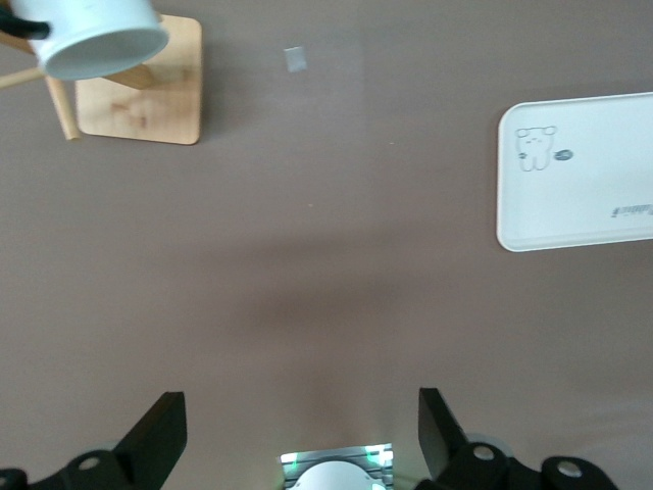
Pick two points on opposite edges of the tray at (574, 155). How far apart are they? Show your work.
Physical size ≈ 21.9 cm
Opposite edges: (574, 99), (574, 245)
Size in the image = 245 - 99 = 146 px
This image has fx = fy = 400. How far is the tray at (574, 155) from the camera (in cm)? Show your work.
Depth = focal length × physical size / size in the image = 400 × 21.9 / 146 = 60.0 cm
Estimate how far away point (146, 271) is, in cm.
59.6
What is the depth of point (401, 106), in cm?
55.6
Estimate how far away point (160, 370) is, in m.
0.637
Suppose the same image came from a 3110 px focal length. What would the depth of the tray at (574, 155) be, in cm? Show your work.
Depth = focal length × physical size / size in the image = 3110 × 21.9 / 146 = 466.5 cm
